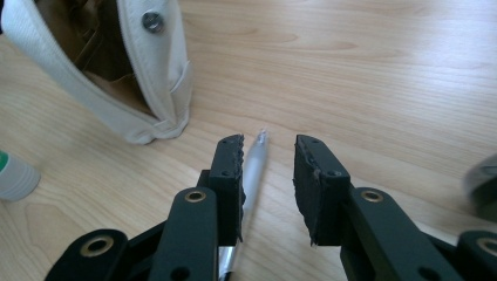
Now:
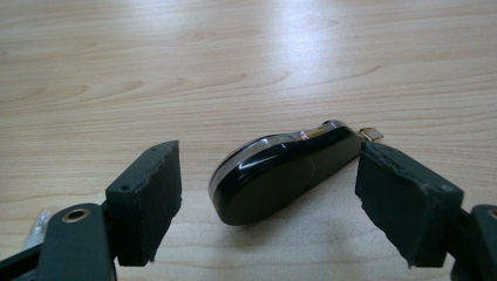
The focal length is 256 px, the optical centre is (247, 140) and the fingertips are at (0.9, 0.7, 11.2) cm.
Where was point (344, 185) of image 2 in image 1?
out of view
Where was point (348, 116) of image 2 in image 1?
out of view
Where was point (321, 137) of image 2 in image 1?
out of view
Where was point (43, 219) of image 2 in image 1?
[262, 138]
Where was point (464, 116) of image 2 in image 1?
out of view
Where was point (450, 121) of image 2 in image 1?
out of view
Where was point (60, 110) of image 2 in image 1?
[272, 51]
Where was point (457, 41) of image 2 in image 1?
out of view
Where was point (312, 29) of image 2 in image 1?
out of view
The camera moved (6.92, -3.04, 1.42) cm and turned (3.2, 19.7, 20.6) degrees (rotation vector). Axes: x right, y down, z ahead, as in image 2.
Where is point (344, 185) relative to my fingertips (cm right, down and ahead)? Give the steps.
Match in image 1: out of view, so can't triangulate
Estimated depth ≈ 13.7 cm
Right of the camera = (x − centre x) × depth / focal length = (344 − 247) × 13.7 / 256 = 5.2 cm
Down from the camera = (y − centre y) × depth / focal length = (185 − 140) × 13.7 / 256 = 2.4 cm
Offset = (right, down, depth) − fingertips = (5.2, 2.4, 13.7) − (0.9, 0.7, 11.2) = (4.3, 1.7, 2.5) cm
Between the fingers? no
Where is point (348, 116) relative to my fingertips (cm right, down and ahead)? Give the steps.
Match in image 1: out of view, so can't triangulate
Estimated depth ≈ 16.3 cm
Right of the camera = (x − centre x) × depth / focal length = (348 − 247) × 16.3 / 256 = 6.4 cm
Down from the camera = (y − centre y) × depth / focal length = (116 − 140) × 16.3 / 256 = -1.5 cm
Offset = (right, down, depth) − fingertips = (6.4, -1.5, 16.3) − (0.9, 0.7, 11.2) = (5.5, -2.2, 5.1) cm
Between the fingers? no
